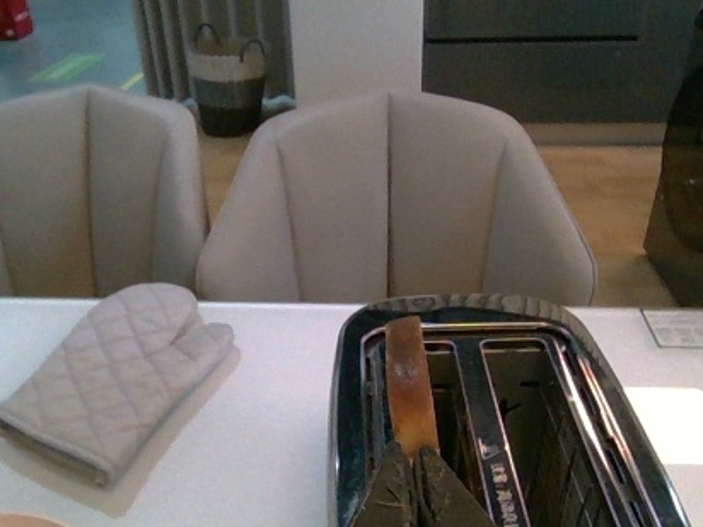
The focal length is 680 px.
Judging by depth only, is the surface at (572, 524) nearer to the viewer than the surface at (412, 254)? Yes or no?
Yes.
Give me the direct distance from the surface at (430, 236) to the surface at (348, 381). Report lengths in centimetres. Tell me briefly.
distance from the surface at (430, 236) to the surface at (348, 381) is roughly 58.0 centimeters
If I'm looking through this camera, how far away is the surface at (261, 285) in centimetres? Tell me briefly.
Relative to the camera, the surface at (261, 285) sits at a depth of 87.5 centimeters.
